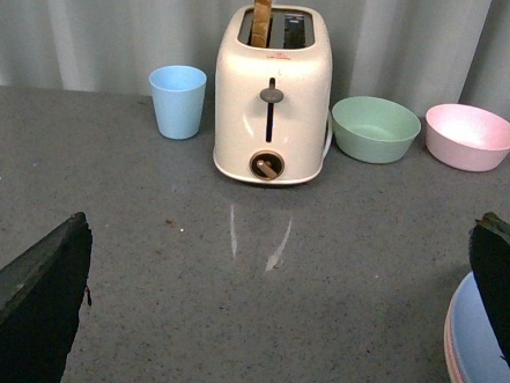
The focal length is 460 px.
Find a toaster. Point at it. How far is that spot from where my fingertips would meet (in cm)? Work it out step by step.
Where the fingertips would meet: at (278, 230), depth ~ 10.2 cm
Toaster: at (273, 86), depth ~ 46.9 cm
Forward = object depth - fingertip depth = 46.9 - 10.2 = 36.7 cm
Right of the fingertips ~ 2.7 cm
Down from the fingertips ~ -6.9 cm
Distance = sqrt(forward**2 + right**2 + down**2) = sqrt(36.7**2 + 2.7**2 + (-6.9)**2) = 37.4 cm
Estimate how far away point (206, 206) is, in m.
0.529
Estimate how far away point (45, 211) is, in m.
0.513
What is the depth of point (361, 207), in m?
0.536
